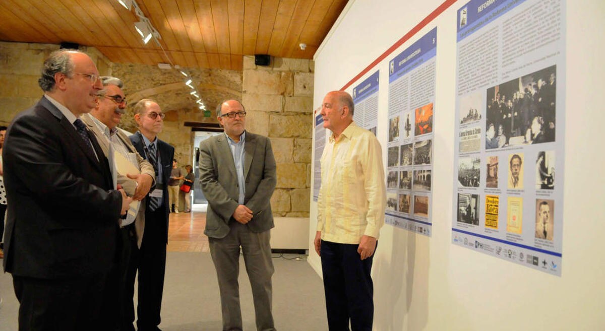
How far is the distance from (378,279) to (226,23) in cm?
399

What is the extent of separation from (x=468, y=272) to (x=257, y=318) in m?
1.59

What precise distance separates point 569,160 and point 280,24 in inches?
181

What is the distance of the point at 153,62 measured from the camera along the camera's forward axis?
24.9 ft

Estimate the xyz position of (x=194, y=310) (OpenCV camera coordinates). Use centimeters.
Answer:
(-97, 131, 360)

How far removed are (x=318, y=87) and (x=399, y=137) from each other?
3.20 m

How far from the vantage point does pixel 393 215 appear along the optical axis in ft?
8.99

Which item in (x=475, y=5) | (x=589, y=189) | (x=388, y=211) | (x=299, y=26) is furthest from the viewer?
(x=299, y=26)

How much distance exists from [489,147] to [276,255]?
5.17 metres

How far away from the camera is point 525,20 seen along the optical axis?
1515mm

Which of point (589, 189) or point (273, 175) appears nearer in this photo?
point (589, 189)

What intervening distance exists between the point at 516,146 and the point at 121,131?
2.18 m

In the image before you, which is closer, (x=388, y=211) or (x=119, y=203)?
(x=119, y=203)

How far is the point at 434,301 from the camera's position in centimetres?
214

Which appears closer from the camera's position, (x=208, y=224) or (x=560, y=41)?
(x=560, y=41)

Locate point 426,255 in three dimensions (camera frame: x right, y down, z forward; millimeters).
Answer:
(705, 512, 2256)

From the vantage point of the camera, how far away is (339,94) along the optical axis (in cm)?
246

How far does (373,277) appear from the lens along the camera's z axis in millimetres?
3041

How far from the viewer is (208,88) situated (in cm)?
1186

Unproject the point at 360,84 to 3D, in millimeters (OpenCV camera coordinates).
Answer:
(522, -730, 3598)

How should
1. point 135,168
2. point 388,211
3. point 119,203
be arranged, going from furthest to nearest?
point 388,211 > point 135,168 > point 119,203

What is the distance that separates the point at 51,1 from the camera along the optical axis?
4.83 metres

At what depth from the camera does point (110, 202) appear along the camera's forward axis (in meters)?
1.53
